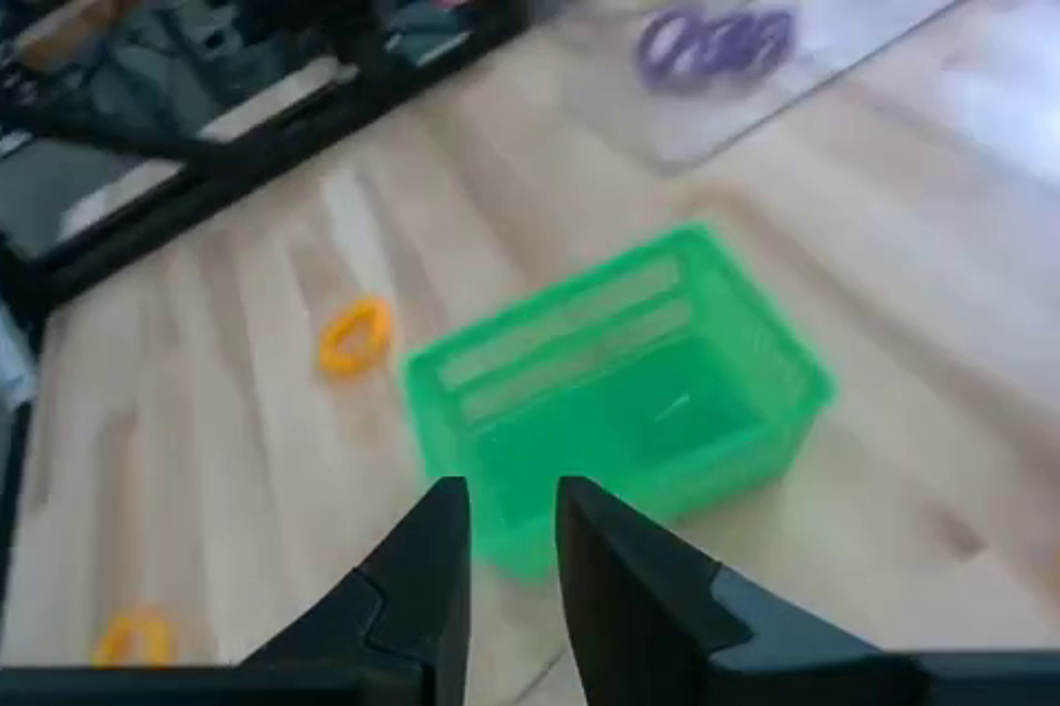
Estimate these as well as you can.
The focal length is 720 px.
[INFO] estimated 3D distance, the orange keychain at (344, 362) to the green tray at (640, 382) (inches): 7.1
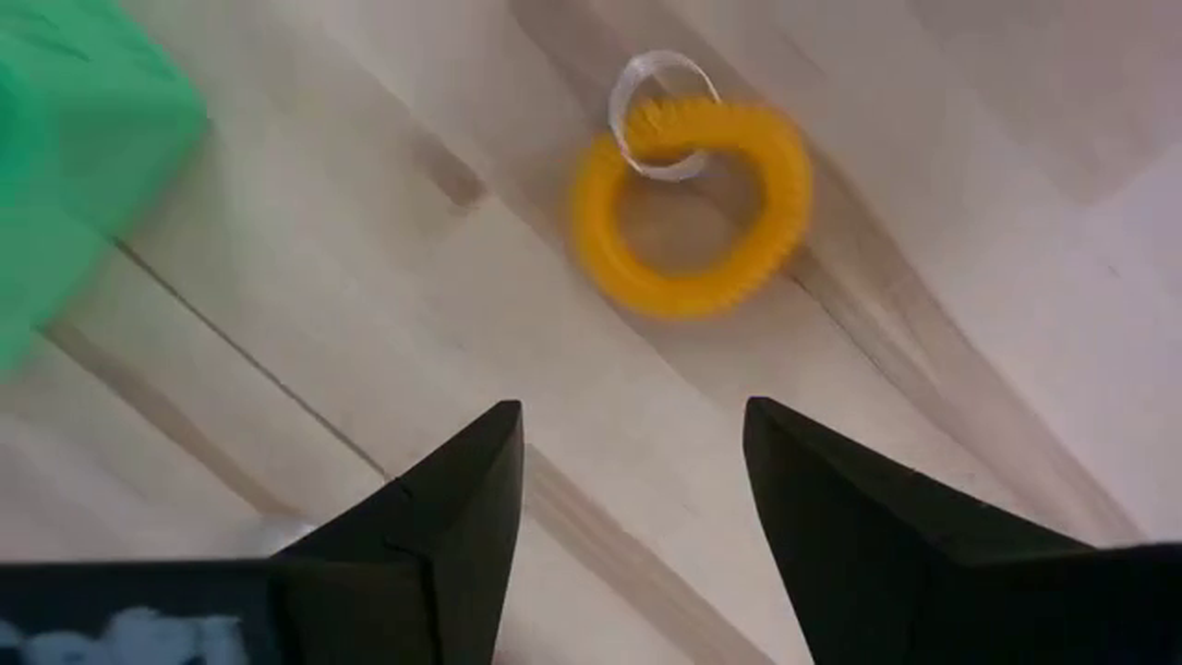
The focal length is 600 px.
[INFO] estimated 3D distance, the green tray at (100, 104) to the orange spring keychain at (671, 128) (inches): 4.2
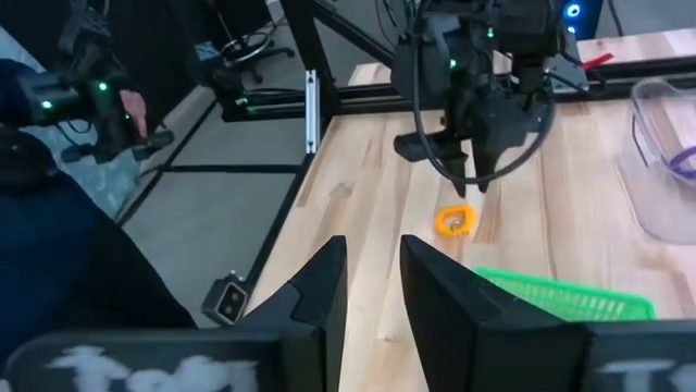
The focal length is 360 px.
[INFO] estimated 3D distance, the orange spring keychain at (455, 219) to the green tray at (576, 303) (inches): 6.9
